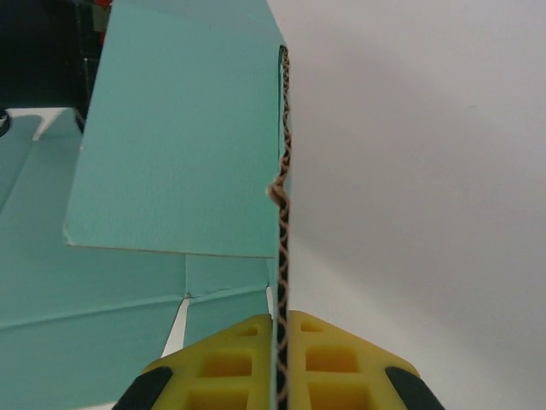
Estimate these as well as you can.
what is distance of pixel [500, 395] to the camera
A rough figure will do. Write numbers in words. Answer: nine inches
Checking: how far is pixel [406, 47] from my camera right now? A rough figure will do. Write numbers in words. Answer: thirteen inches
Pick the farther one: pixel [508, 200] or pixel [23, 65]. Answer: pixel [508, 200]
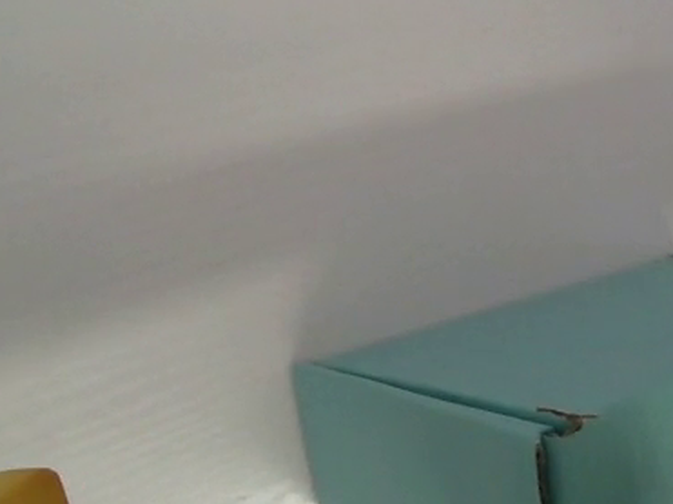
what is distance of pixel [659, 280] to the camera
A rough figure will do. Write numbers in words. Answer: eight inches
Checking: how far is pixel [269, 214] from my camera right now? A rough figure will do. Write numbers in words. Answer: eight inches
Pick the farther one: pixel [432, 410] or pixel [338, 89]. Answer: pixel [338, 89]
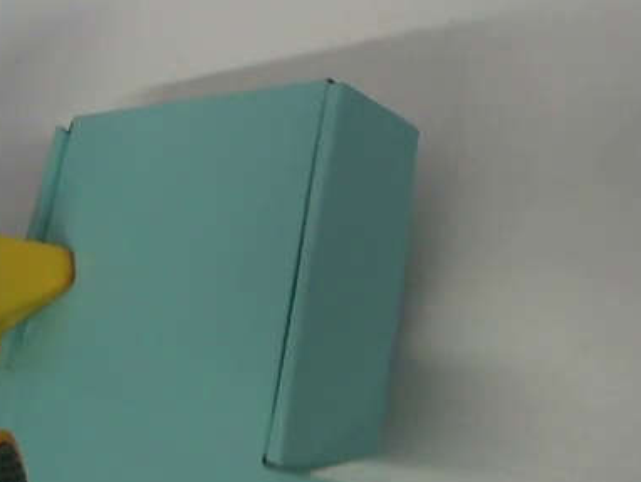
what is distance of pixel [88, 481] to the camera
A rough figure will do. Write numbers in words. Answer: eight inches
Checking: how far is pixel [239, 474] from my camera right now? A rough figure will do. Write numbers in words. Answer: six inches
Pick the farther one: pixel [114, 319] or pixel [234, 351]. Answer: pixel [114, 319]
